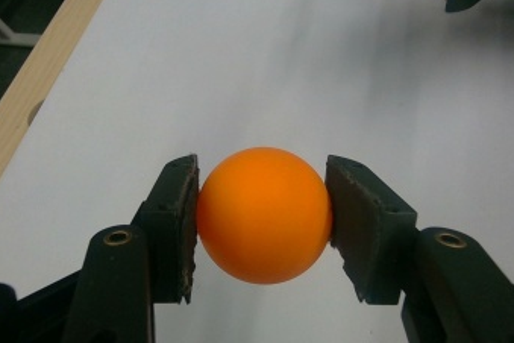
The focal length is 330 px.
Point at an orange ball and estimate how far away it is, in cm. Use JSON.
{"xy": [263, 213], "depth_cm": 7.5}
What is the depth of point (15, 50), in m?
1.551
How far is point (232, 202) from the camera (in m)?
0.077
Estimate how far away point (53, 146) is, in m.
0.352
